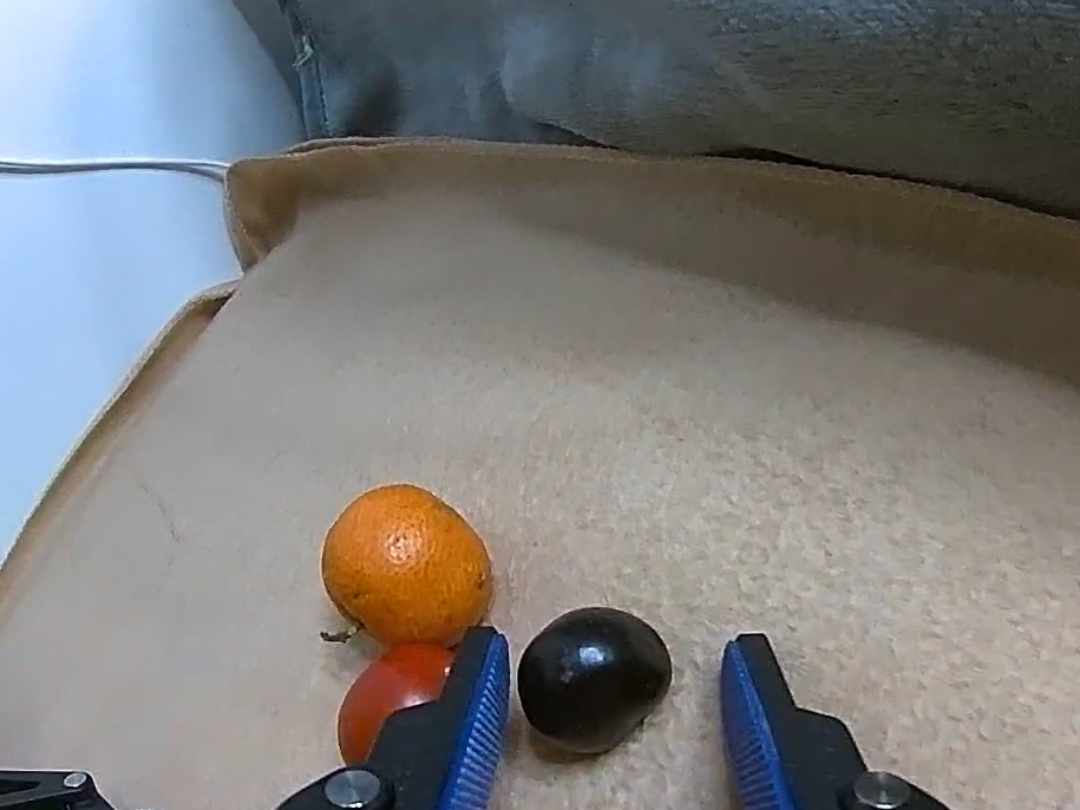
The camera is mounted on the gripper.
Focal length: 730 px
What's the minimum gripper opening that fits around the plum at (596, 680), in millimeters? 24 millimeters
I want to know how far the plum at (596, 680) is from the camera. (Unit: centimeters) 12 centimeters
